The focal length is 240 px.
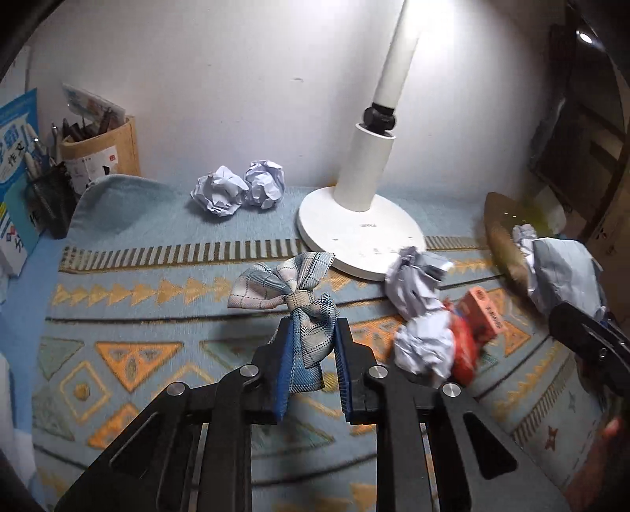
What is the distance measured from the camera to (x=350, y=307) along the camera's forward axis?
21.2cm

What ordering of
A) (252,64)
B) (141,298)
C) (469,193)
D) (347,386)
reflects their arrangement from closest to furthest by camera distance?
1. (347,386)
2. (141,298)
3. (252,64)
4. (469,193)

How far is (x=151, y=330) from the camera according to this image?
0.157 metres

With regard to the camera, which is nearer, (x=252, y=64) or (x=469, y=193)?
(x=252, y=64)

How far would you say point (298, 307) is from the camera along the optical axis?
122 mm

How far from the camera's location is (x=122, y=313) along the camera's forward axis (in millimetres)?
158

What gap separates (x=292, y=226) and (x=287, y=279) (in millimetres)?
146

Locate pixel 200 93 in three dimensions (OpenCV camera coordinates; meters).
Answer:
(-0.126, -0.192, 0.203)

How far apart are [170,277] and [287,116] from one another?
22.3cm

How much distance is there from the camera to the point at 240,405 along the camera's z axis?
6.1cm

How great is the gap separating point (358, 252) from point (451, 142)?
0.276 m

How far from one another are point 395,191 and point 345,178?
14.4 cm

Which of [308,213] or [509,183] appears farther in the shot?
[509,183]

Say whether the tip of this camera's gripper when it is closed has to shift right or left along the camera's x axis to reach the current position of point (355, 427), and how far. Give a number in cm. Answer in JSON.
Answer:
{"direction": "right", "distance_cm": 3.1}

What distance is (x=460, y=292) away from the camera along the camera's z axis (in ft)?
0.826

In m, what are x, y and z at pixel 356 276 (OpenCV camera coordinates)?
(0.044, 0.013, 0.237)

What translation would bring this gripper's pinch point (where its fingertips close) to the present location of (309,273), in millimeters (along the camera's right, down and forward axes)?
(-1, -29, 1)

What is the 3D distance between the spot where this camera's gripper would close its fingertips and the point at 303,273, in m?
0.029

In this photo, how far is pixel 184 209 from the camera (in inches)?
10.20

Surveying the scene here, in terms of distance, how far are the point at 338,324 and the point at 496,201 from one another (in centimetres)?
42.4

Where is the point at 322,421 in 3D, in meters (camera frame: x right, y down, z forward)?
(0.007, 0.108, 0.140)

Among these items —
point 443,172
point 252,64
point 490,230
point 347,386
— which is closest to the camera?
point 347,386

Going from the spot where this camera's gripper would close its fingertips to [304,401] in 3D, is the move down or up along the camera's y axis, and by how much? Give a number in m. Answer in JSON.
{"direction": "down", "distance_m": 0.062}

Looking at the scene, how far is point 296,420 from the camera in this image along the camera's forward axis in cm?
13.8

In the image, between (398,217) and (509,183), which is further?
(509,183)

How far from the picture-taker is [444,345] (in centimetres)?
15.0

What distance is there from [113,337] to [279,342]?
6.18 inches
